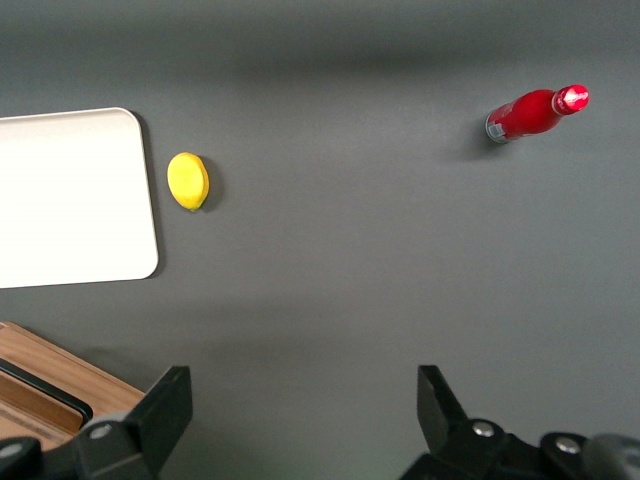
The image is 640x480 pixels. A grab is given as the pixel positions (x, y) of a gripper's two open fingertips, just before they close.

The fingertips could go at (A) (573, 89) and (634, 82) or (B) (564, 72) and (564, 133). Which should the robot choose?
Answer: B

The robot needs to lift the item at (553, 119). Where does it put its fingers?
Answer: [[560, 69], [560, 137]]

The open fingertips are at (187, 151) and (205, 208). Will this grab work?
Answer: Yes

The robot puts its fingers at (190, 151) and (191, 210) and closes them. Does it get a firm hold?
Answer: Yes

